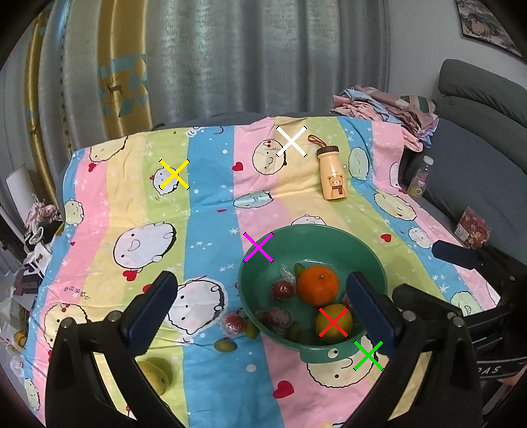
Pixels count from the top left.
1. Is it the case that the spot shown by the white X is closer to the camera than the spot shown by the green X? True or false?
false
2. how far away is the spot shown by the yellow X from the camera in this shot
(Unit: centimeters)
47.5
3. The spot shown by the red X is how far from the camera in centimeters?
22.2
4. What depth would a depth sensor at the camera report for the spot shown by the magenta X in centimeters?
30.3
